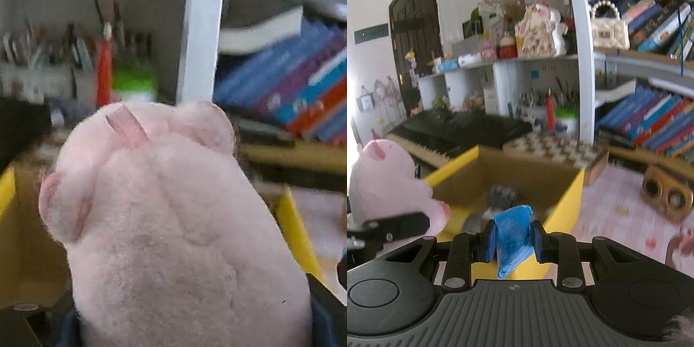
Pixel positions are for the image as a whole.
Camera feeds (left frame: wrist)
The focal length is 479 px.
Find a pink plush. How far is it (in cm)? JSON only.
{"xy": [180, 258], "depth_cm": 10.5}
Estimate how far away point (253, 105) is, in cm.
71.7
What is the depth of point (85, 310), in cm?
10.7
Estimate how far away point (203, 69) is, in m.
0.620
